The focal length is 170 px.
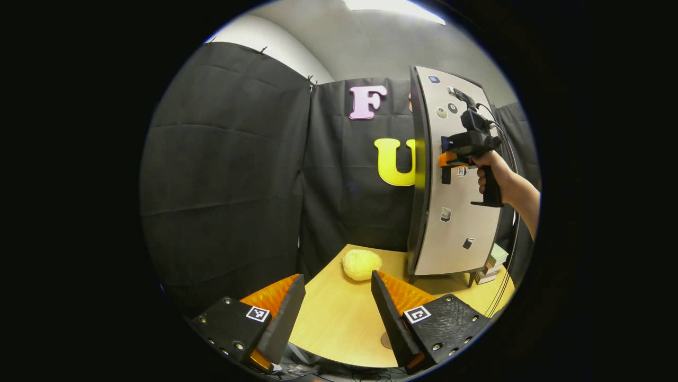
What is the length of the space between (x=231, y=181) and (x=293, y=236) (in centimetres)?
66.3

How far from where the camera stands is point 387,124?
95.8 cm

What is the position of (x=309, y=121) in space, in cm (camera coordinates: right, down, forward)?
(-22.2, -62.4, 117.8)

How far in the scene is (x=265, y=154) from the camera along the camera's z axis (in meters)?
0.916

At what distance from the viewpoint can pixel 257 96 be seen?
0.754 m

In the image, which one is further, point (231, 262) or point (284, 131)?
point (284, 131)

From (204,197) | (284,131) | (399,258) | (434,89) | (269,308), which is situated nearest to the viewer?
(269,308)

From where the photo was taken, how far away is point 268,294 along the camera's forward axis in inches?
3.95

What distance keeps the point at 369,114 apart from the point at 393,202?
67.7 cm

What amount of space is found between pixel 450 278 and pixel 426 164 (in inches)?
23.75

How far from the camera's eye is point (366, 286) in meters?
0.579

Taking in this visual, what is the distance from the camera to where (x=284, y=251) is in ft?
3.647

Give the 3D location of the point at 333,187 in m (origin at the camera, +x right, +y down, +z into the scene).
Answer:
(-0.034, -0.043, 1.131)

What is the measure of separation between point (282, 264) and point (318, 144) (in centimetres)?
103.6

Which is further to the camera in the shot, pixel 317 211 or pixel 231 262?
pixel 317 211

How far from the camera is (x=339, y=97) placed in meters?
1.078

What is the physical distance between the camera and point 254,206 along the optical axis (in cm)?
89.4

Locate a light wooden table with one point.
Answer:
[339,324]
